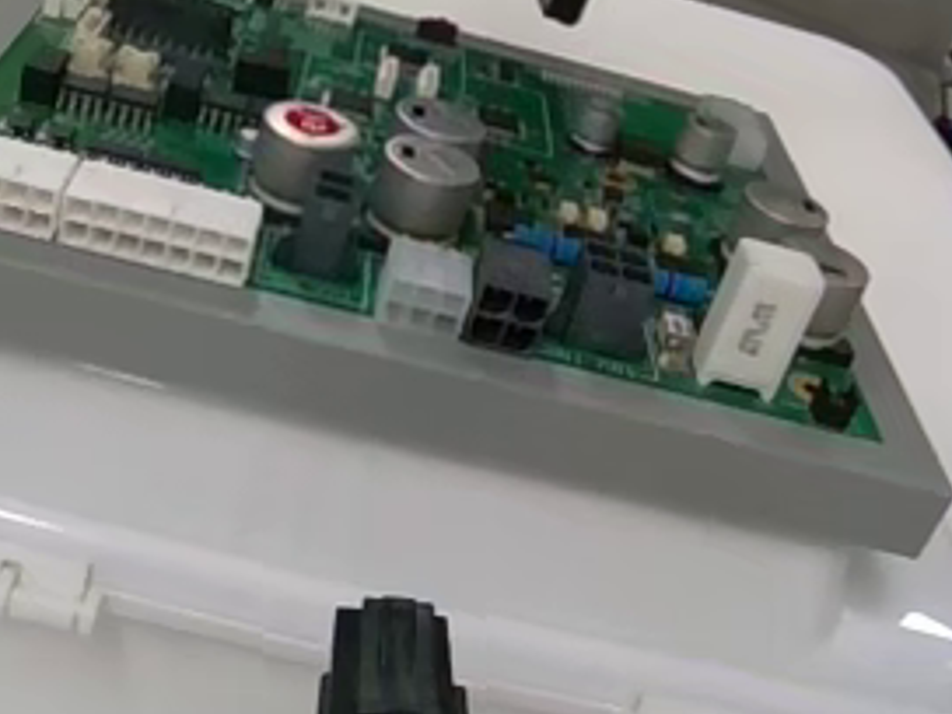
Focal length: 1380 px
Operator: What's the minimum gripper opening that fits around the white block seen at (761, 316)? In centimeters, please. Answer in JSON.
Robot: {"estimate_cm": 1.6}
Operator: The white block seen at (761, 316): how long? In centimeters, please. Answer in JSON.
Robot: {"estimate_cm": 2.4}
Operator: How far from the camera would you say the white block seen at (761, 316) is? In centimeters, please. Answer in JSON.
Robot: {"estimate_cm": 23.0}
